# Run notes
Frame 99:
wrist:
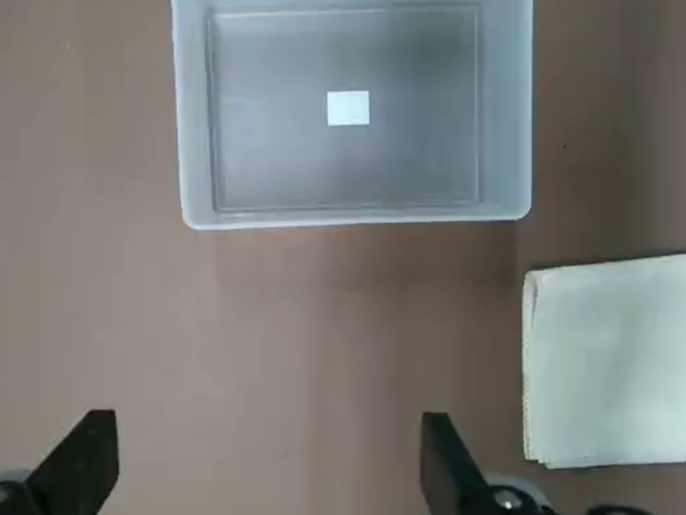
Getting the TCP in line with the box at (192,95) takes 0.104 m to the left and 0.157 m up.
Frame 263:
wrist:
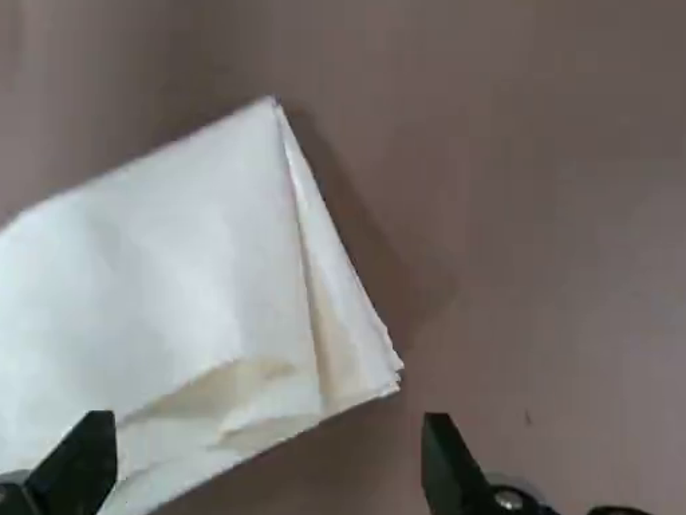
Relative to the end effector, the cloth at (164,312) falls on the left.
